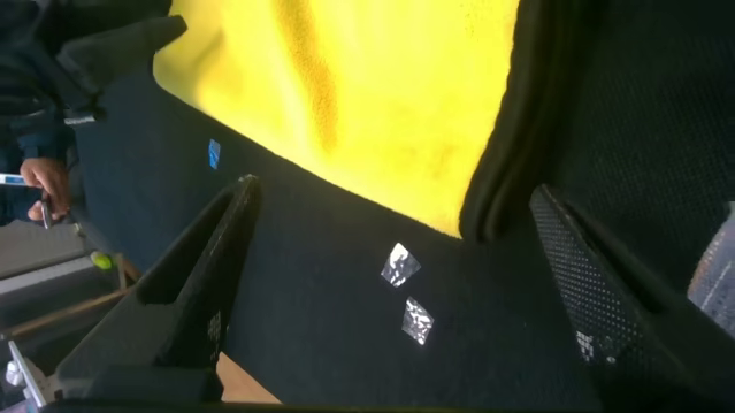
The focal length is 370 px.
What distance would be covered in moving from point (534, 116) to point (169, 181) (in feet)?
1.198

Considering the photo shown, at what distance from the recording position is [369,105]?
8.54 inches

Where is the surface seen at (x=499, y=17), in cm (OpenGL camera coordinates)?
(5.7, 8.2, -16.2)

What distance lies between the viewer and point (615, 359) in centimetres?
8.3

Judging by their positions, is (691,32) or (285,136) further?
(285,136)

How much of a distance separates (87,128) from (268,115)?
39.7 cm

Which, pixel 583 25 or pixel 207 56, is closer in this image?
pixel 583 25

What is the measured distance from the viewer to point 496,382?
211 mm

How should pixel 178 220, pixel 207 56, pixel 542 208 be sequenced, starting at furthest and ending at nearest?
pixel 178 220 > pixel 207 56 > pixel 542 208

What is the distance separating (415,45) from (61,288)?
2.789 metres

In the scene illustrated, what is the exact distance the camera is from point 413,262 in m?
0.227

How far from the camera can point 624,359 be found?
0.263 ft

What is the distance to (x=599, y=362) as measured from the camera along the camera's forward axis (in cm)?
8.9

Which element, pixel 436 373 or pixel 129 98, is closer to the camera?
pixel 436 373

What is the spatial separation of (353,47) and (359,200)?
3.60 inches

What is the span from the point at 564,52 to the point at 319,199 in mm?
170

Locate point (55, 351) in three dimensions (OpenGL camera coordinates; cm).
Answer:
(-160.2, -74.4, -187.8)

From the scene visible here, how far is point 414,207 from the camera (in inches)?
8.03

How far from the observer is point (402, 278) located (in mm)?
234

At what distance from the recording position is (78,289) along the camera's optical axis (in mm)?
2215

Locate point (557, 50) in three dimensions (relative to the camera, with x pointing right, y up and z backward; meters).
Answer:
(0.077, 0.063, -0.151)

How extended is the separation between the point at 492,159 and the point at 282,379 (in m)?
0.290

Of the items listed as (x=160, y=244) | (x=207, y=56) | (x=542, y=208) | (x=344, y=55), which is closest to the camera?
(x=542, y=208)
